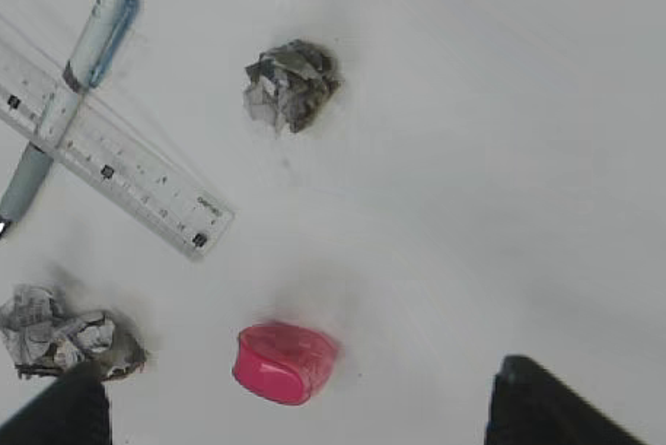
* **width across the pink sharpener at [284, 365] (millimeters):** 39
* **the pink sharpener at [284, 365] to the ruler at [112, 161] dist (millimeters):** 117
